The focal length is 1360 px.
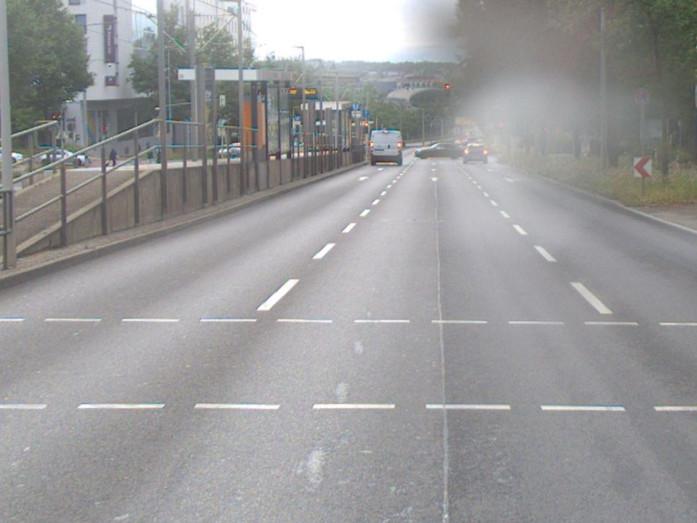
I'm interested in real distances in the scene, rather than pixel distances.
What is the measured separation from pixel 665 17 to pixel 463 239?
625 inches

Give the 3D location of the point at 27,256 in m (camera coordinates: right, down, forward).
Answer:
(-4.11, -0.08, 17.98)

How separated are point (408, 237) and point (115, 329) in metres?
12.2

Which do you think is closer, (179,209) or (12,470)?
(12,470)

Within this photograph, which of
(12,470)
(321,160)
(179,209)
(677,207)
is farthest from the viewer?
(321,160)

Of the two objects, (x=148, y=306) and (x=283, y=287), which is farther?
(x=283, y=287)

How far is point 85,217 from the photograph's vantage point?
68.3ft

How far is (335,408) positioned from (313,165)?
5071cm

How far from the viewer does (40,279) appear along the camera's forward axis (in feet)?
53.4

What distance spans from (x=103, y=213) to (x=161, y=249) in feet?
5.65

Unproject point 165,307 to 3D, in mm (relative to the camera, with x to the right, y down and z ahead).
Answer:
(-1759, 420, 13456)

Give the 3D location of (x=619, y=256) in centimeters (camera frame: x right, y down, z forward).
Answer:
(394, -7, 1961)

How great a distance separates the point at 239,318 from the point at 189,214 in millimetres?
16536

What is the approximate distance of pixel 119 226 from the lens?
23.1 metres

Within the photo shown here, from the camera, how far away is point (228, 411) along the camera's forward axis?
8170 millimetres

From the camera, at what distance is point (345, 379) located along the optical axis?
31.1 feet

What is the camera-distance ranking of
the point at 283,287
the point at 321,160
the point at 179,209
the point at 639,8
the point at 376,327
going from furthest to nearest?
1. the point at 321,160
2. the point at 639,8
3. the point at 179,209
4. the point at 283,287
5. the point at 376,327

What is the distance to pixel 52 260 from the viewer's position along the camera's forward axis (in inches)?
687

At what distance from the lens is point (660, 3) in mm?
35597

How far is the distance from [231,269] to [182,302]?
3688 mm

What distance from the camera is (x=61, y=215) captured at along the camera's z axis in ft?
68.5

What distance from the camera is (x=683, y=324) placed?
1214 centimetres

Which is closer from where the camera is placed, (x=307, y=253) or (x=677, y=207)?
(x=307, y=253)
